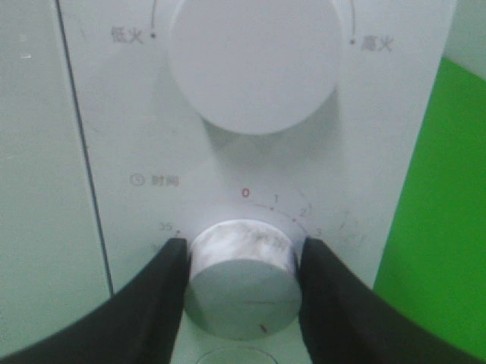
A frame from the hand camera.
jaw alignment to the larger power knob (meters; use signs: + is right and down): (0.002, -0.066)
